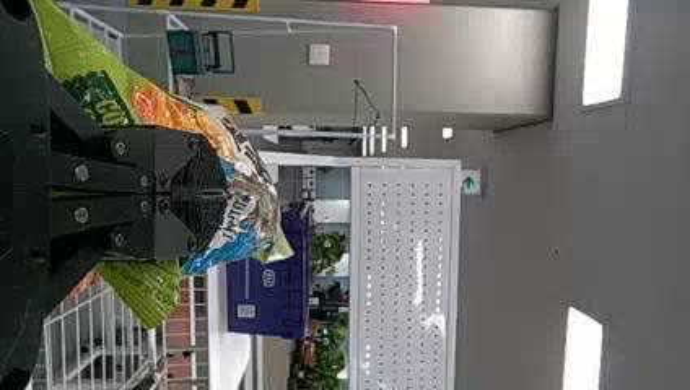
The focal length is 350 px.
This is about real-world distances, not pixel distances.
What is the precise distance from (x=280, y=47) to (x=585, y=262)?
87.01 inches

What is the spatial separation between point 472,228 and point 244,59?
2619 mm

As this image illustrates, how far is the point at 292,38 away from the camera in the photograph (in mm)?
2202

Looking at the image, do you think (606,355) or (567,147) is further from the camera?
(567,147)

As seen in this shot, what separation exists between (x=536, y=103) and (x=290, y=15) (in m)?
1.676

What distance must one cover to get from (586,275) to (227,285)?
1.926 metres

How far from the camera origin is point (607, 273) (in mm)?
1822

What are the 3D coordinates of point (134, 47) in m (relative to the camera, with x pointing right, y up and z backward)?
(-1.294, 0.896, -2.142)

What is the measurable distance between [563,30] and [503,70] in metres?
0.434

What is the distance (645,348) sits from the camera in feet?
5.207

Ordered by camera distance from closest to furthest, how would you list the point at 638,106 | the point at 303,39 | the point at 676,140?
the point at 676,140, the point at 638,106, the point at 303,39

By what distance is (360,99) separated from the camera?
2.270 metres

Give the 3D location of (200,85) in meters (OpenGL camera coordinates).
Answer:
(-0.914, 0.688, -2.226)

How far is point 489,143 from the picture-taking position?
10.506 ft

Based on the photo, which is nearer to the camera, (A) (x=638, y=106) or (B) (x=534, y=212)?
(A) (x=638, y=106)

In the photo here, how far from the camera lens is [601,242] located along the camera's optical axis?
1871 mm

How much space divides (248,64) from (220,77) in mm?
194

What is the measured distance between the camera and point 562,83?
221.9 cm

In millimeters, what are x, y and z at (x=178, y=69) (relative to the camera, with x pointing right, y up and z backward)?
(-788, 589, -1653)

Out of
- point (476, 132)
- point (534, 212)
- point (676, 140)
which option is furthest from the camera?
point (476, 132)

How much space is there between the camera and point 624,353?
1.697m

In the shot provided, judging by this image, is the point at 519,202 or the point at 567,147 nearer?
the point at 567,147

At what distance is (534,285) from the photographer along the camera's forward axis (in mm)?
2470
